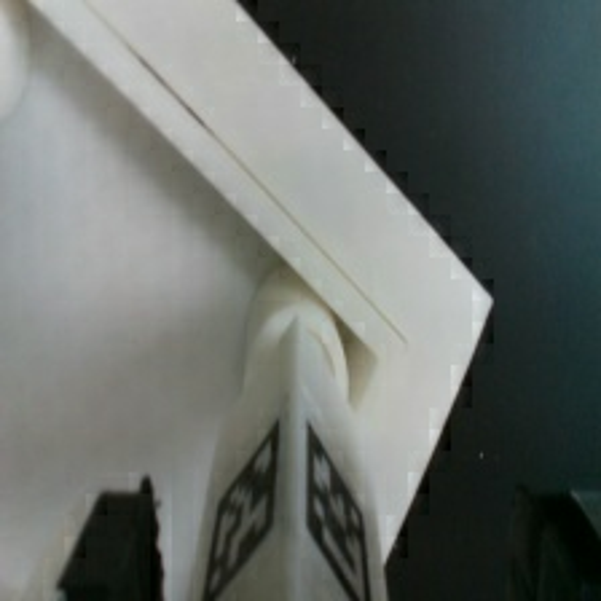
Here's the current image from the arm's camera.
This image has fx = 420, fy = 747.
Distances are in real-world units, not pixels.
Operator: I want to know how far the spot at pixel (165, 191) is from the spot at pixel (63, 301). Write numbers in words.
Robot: forty-one millimetres
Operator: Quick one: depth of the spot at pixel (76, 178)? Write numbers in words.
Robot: one hundred forty millimetres
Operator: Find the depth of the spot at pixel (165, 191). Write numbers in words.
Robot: one hundred forty-four millimetres
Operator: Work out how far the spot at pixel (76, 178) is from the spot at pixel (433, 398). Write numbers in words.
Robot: one hundred twenty-three millimetres
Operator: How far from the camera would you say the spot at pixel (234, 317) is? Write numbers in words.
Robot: one hundred fifty-four millimetres
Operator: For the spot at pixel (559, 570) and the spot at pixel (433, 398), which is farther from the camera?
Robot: the spot at pixel (433, 398)
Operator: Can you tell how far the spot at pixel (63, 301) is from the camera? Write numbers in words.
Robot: one hundred forty-six millimetres
